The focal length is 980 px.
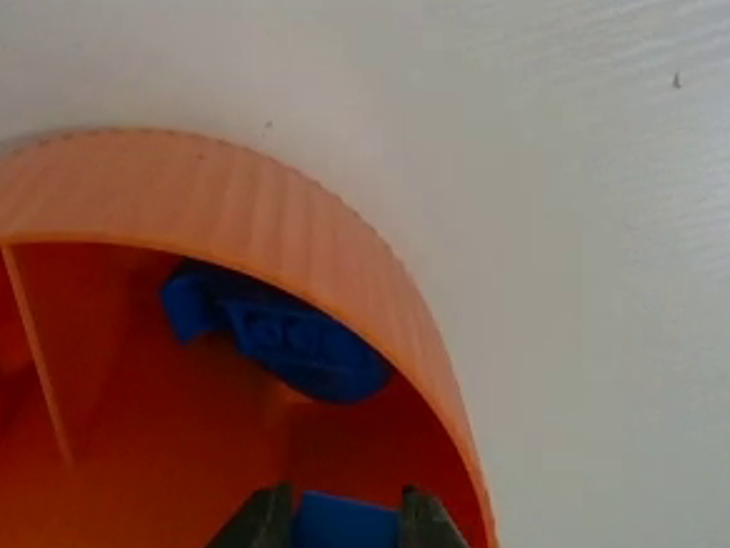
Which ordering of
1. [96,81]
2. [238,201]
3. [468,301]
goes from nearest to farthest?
[238,201] < [96,81] < [468,301]

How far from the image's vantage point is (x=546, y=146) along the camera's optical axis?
24.4 centimetres

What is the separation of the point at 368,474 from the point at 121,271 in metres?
0.066

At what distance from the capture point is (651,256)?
0.256 m

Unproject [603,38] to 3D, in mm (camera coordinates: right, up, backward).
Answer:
(56, 54, -235)

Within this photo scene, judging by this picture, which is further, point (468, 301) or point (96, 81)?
point (468, 301)

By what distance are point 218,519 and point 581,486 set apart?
0.147 metres

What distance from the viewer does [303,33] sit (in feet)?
0.764

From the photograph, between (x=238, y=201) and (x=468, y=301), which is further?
(x=468, y=301)

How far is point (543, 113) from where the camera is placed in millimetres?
242

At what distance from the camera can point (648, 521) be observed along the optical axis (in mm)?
289

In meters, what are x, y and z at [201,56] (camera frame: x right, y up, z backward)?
(-0.038, 0.049, -0.234)

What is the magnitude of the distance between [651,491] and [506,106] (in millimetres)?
124

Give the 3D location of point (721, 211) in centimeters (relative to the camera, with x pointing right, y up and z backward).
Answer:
(9.1, 1.6, -25.2)

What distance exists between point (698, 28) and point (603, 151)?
35mm

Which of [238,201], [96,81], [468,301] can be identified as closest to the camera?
[238,201]

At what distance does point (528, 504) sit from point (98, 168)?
0.538 feet

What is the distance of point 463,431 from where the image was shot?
16.8 cm

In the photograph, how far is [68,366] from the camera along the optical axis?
0.172 m

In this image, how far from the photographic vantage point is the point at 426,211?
0.250 meters

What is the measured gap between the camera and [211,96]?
0.237 meters

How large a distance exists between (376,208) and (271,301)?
0.064 meters

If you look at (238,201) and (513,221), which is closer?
(238,201)
